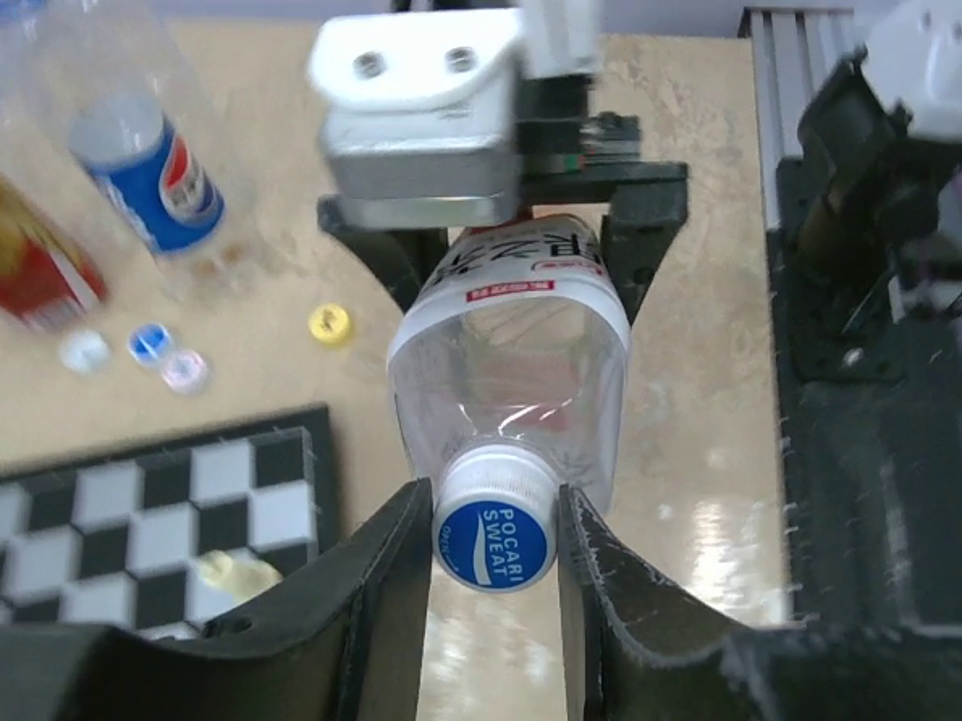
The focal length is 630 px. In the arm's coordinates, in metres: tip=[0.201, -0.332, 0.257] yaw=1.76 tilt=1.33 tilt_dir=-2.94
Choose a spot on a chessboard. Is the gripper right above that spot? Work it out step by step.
Chessboard: pixel (105, 534)
Where the gripper would land: (492, 497)
Error right in the image ≈ -0.254 m
Error up in the image ≈ 0.055 m, ignoring height (the point only appears below the landing spot because of the viewpoint)
Image right, in the arm's axes = (cos(yaw), sin(yaw)) = (cos(1.76), sin(1.76)) = (-0.188, 0.982)
Image up, in the arm's axes = (-sin(yaw), cos(yaw)) = (-0.982, -0.188)
Move = error right × image right + error up × image up = -0.254 × (-0.188, 0.982) + 0.055 × (-0.982, -0.188) = (-0.006, -0.260) m
Goal = tip + move = (0.201, -0.332) + (-0.006, -0.260) = (0.195, -0.592) m
Distance to move = √((-0.006)² + (-0.260)²) = 0.260 m
Lined up (within 0.02 m)? 0.260 ≥ 0.02, so no
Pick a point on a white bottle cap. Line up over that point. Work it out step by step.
White bottle cap: pixel (493, 526)
Where the gripper would land: (492, 497)
Error right in the image ≈ 0.000 m
Error up in the image ≈ -0.007 m
Image right, in the arm's axes = (cos(yaw), sin(yaw)) = (cos(1.76), sin(1.76)) = (-0.188, 0.982)
Image up, in the arm's axes = (-sin(yaw), cos(yaw)) = (-0.982, -0.188)
Move = error right × image right + error up × image up = 0.000 × (-0.188, 0.982) + (-0.007) × (-0.982, -0.188) = (0.007, 0.001) m
Goal = tip + move = (0.201, -0.332) + (0.007, 0.001) = (0.208, -0.331) m
Distance to move = √(0.007² + 0.001²) = 0.007 m
Lined up before the move (within 0.02 m)? 0.007 < 0.02, so yes
